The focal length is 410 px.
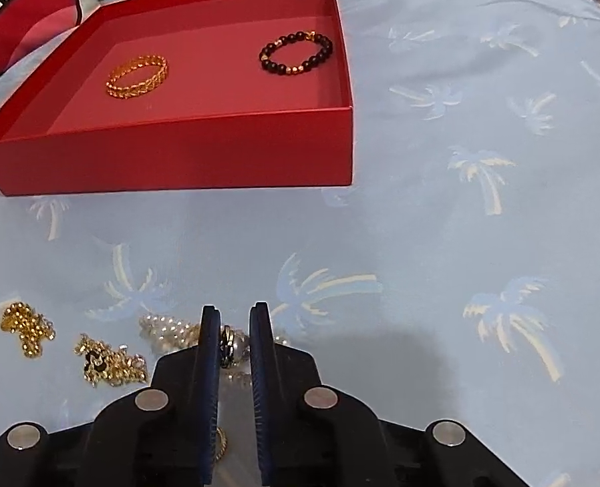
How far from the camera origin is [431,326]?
6.44 inches

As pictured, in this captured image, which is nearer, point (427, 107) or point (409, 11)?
point (427, 107)

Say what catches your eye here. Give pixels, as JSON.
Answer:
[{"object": "gold bracelet", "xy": [137, 75]}]

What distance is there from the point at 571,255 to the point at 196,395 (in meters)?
0.186

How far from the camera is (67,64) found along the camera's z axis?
0.302 m

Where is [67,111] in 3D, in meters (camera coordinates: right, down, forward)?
(-0.195, -0.112, 0.299)

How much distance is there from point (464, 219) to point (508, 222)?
2.5 centimetres

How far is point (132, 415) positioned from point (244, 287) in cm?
11.6

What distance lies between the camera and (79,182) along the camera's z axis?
224mm

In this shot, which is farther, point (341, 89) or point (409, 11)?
point (409, 11)

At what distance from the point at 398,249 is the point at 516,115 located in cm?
14.8

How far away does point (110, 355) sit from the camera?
0.161 metres

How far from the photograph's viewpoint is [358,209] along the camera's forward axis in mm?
207

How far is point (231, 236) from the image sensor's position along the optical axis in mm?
202

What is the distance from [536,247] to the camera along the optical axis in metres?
0.182

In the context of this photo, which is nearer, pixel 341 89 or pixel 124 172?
pixel 124 172

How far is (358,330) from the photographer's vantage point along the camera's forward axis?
0.166m

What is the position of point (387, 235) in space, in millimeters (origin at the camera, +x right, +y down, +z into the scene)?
(42, -3, 196)
